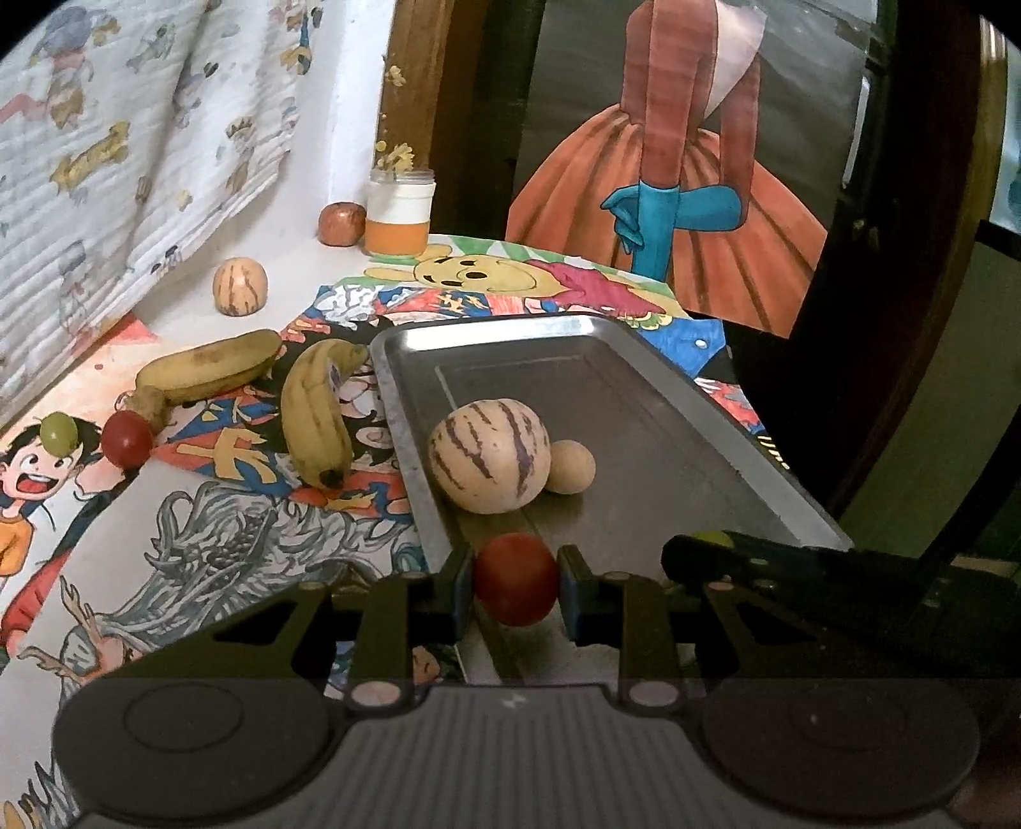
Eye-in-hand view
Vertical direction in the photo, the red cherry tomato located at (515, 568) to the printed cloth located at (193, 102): up.
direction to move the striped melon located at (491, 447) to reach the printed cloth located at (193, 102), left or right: left
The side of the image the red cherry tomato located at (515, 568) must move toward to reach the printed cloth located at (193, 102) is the left.
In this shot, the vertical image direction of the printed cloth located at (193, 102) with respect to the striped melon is up.
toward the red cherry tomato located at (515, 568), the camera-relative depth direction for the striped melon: closer
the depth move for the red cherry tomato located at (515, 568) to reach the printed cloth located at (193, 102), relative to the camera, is farther
